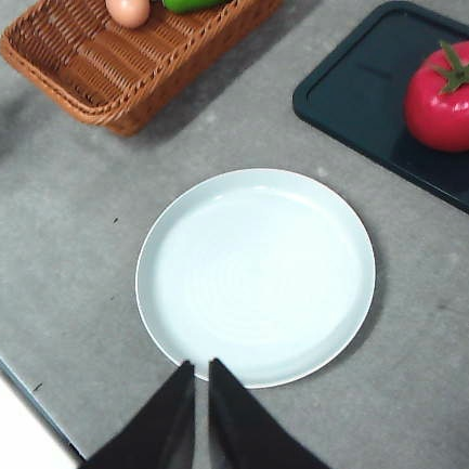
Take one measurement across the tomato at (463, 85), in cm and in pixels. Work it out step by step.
Actual span ≈ 8.1 cm
Edges: (463, 41), (463, 151)
Span in pixels = 151 - 41 = 110 px
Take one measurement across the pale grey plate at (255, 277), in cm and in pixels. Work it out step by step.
Actual span ≈ 18.6 cm
Edges: (145, 238), (367, 311)
Span in pixels = sqrt((367 - 145)^2 + (311 - 238)^2) = 234 px
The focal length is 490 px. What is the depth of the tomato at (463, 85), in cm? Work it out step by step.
Depth = focal length * actual span / span in pixels = 490 * 8.1 / 110 = 36.1 cm
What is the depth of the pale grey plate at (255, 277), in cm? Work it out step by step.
Depth = focal length * actual span / span in pixels = 490 * 18.6 / 234 = 38.9 cm
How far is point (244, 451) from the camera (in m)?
0.08
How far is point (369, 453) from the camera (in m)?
0.32
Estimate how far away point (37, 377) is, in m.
0.40
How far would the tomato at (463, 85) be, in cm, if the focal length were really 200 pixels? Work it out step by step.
Depth = focal length * actual span / span in pixels = 200 * 8.1 / 110 = 14.7 cm
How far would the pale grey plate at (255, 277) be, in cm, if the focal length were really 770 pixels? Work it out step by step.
Depth = focal length * actual span / span in pixels = 770 * 18.6 / 234 = 61.2 cm
